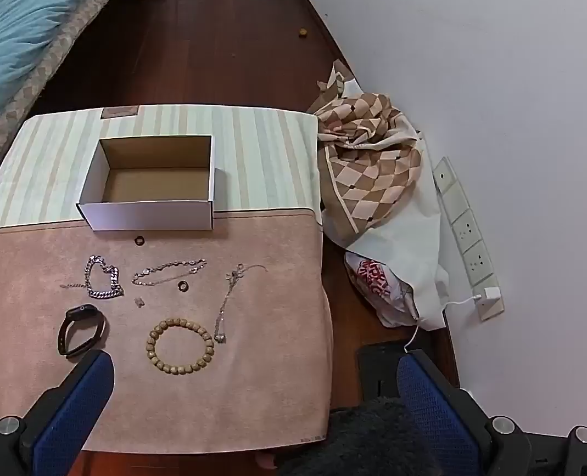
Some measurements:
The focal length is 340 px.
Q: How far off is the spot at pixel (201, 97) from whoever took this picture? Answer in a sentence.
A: The range from the camera to the spot at pixel (201, 97) is 50.4 inches.
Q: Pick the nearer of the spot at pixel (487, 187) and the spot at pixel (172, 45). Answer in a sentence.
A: In this photo, of the spot at pixel (487, 187) and the spot at pixel (172, 45), the one closer to the camera is the spot at pixel (487, 187).
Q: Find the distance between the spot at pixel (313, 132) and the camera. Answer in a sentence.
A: The distance between the lens and the spot at pixel (313, 132) is 24.6 inches.
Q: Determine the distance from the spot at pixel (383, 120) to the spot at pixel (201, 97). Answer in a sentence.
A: The distance separating the spot at pixel (383, 120) and the spot at pixel (201, 97) is roughly 29.4 inches.
